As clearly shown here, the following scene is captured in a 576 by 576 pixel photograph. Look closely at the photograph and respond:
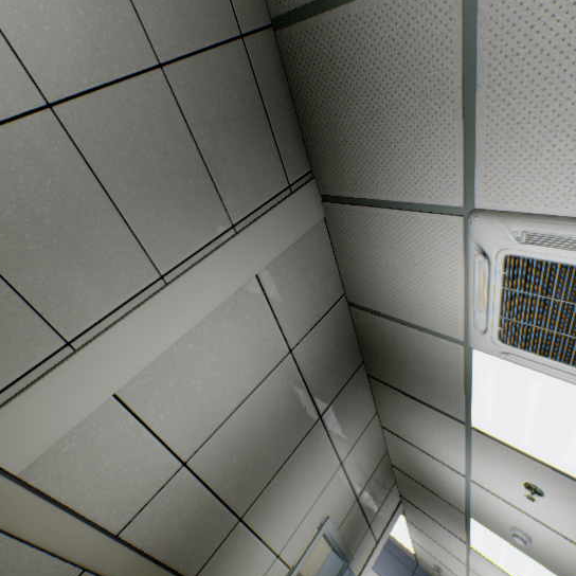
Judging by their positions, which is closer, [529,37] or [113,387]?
[529,37]

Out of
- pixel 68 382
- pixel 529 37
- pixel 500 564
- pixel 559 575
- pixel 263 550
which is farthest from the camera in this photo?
pixel 500 564

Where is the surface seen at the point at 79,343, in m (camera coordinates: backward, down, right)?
(-1.51, 0.24, -0.92)

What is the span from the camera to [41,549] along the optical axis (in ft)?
5.23

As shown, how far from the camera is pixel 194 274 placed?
179 cm

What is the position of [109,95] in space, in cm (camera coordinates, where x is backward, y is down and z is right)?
(-134, -77, -72)

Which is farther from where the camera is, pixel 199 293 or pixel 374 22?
pixel 199 293

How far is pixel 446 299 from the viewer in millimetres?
2125

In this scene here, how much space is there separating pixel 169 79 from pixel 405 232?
146cm

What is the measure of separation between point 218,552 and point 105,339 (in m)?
2.03

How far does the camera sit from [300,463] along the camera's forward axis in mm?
3073

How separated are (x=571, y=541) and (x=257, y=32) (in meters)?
4.42

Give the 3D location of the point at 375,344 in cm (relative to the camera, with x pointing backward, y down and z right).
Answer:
(-303, 50, 78)

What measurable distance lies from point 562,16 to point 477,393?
2245 millimetres

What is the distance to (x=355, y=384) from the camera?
3429mm

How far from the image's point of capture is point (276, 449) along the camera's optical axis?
2.77m

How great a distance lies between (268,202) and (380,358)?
1.85 metres

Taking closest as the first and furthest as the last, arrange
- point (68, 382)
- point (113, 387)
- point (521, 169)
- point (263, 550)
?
point (521, 169) < point (68, 382) < point (113, 387) < point (263, 550)

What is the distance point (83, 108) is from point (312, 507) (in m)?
3.75

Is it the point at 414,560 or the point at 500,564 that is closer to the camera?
the point at 500,564

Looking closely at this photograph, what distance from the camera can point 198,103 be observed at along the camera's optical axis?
1590mm

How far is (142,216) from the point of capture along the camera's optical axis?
155 cm

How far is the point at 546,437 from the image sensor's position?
7.55ft
